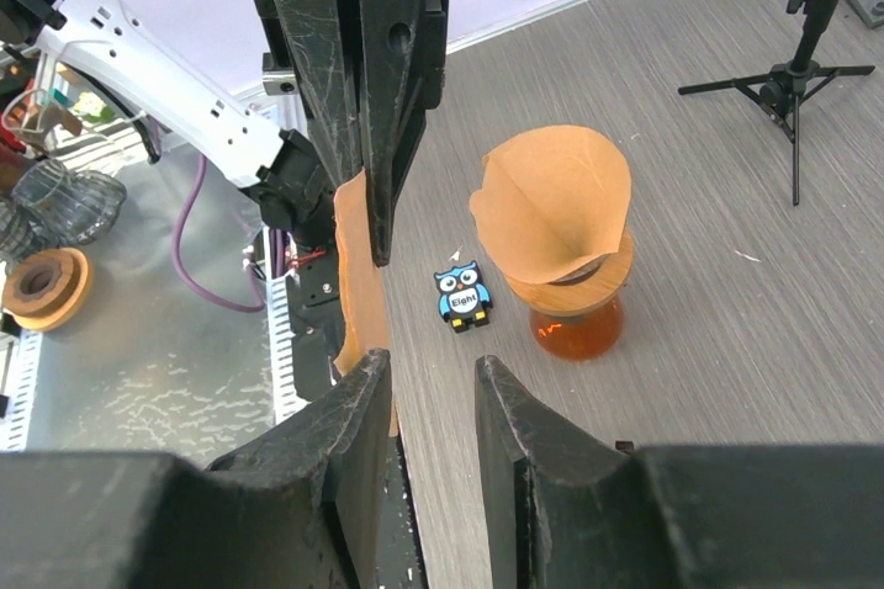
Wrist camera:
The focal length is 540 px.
lateral gap from the gripper to the brown paper coffee filter at (551, 200) = 8 cm to the right
end effector to the brown paper coffee filter at (551, 200) axial = 23 cm
fingertip-to-owl toy lateral offset = 3 cm to the right
remaining stroke from the gripper tips to the owl toy = 27 cm
